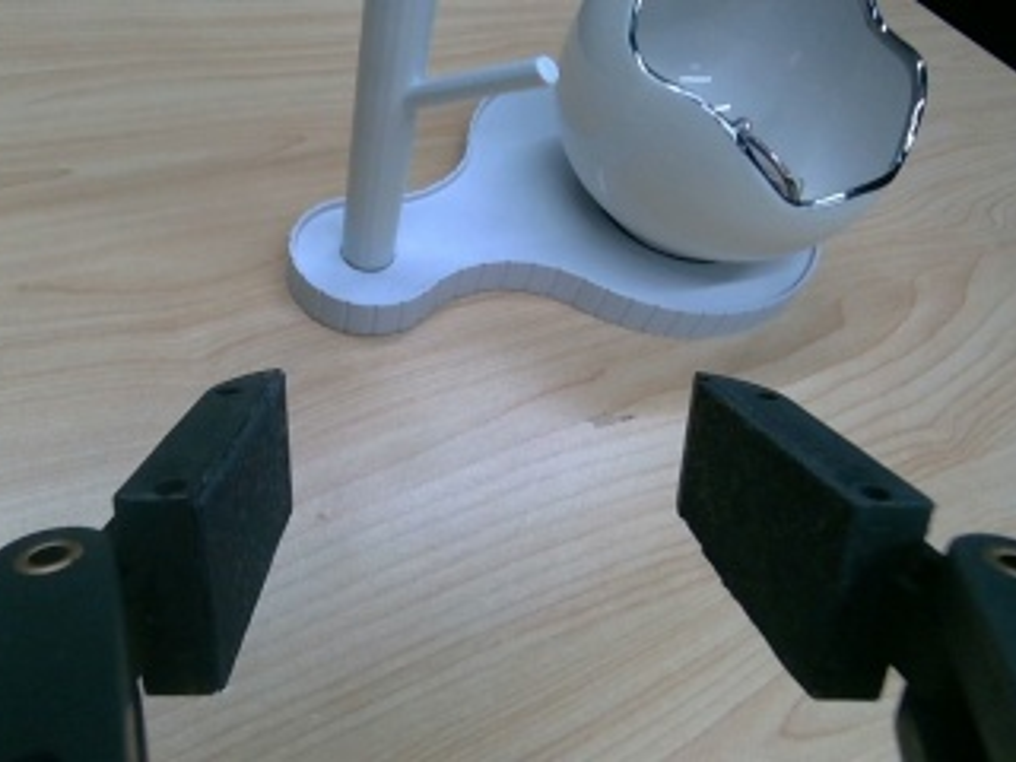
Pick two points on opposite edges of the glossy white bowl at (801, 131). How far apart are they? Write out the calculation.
Real span ≈ 13.1 cm
Edges: (563, 130), (915, 130)
Span in the image = 915 - 563 = 352 px
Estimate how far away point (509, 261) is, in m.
0.268
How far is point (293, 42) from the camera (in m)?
0.354
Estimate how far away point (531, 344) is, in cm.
26.5
